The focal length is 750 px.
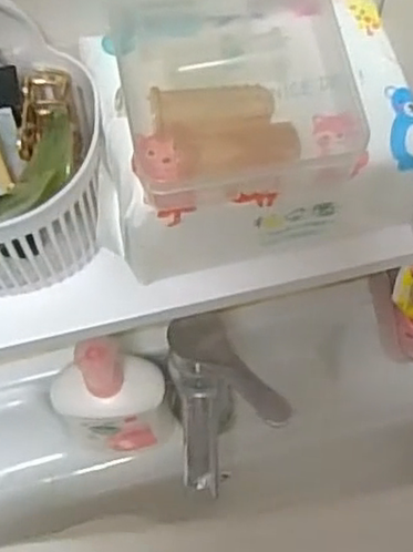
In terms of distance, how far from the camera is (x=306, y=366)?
0.74 m

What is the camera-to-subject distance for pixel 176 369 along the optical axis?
2.006ft

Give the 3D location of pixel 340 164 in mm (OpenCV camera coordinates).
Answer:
(59, -48, 331)

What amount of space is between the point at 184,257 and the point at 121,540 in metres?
0.20

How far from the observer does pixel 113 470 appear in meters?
0.71

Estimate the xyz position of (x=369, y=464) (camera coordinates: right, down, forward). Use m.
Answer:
(0.170, 0.197, 0.766)

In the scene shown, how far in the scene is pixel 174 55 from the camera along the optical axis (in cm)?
34.0

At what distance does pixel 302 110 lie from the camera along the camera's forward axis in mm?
342

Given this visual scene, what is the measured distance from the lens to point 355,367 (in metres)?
0.74

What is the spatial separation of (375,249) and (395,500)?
144 mm

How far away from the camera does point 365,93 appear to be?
344 millimetres

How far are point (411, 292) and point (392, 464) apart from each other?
234 millimetres

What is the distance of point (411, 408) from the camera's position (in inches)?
29.07

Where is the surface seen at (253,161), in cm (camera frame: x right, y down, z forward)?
(2.0, -4.8, 32.6)

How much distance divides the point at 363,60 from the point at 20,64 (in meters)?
0.16

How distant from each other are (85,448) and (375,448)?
0.29 m

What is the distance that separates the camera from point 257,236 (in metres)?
0.37
